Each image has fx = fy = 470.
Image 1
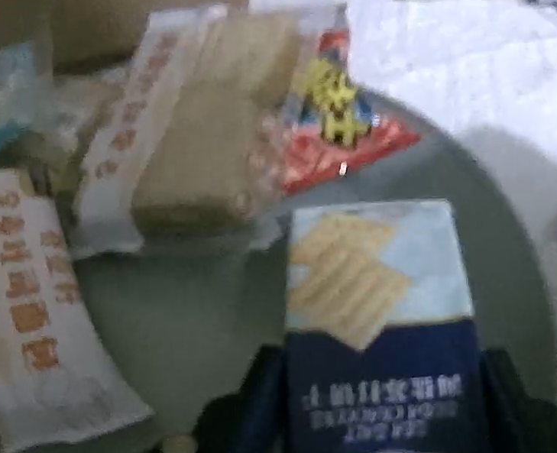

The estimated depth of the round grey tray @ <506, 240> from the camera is 0.180 metres.
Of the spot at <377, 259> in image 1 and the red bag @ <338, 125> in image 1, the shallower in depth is the spot at <377, 259> in image 1.
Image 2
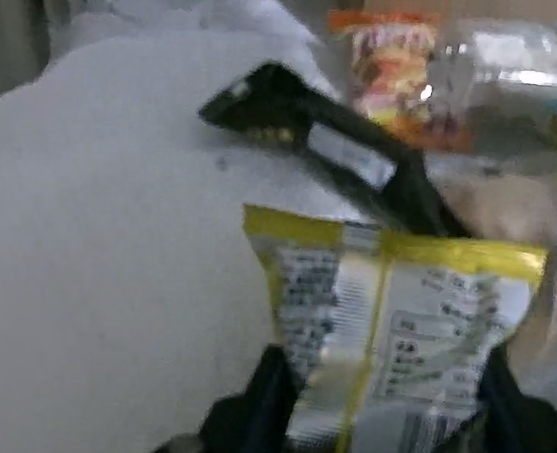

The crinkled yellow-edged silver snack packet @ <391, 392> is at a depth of 0.097 metres.
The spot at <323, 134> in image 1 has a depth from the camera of 0.184 metres.
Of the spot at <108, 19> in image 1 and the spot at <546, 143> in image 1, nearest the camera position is the spot at <546, 143> in image 1.
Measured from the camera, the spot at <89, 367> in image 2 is 0.150 metres away.
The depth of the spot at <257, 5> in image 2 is 0.345 metres.
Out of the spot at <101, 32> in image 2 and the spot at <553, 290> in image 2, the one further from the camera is the spot at <101, 32> in image 2.
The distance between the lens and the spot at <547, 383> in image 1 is 0.138 metres.
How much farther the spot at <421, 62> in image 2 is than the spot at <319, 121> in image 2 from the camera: 0.034 metres.
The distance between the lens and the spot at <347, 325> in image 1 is 0.119 metres.
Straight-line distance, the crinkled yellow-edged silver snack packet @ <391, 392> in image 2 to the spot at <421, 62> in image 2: 0.186 metres.
